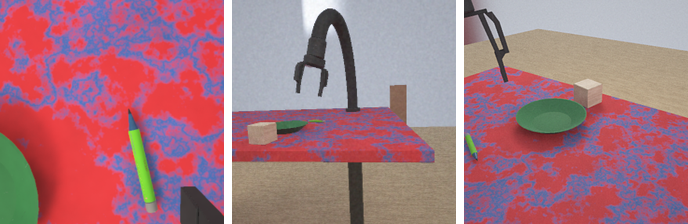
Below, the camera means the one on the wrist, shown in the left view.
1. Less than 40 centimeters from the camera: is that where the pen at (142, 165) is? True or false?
True
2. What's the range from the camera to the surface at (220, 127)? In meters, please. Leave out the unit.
0.224
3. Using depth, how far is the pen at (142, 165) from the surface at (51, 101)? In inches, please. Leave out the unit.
4.4
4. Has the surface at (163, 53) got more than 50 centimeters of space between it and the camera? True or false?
False
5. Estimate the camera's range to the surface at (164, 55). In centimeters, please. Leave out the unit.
23.3
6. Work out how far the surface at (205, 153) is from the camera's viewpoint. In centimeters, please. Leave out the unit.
22.6
